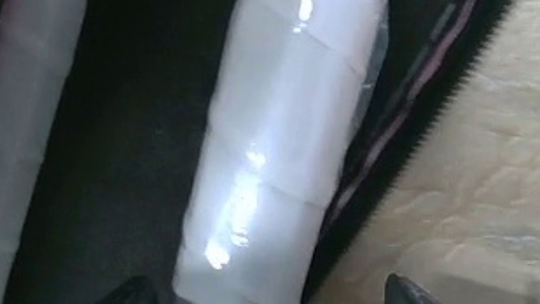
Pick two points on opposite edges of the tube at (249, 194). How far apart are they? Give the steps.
Real size ~ 2.6 cm
Edge pixels: (196, 180), (322, 214)
Apparent size = sqrt((322 - 196)**2 + (214 - 180)**2) = 131 px
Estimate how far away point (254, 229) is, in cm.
13.1
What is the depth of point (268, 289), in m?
0.135
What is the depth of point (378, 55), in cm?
14.7
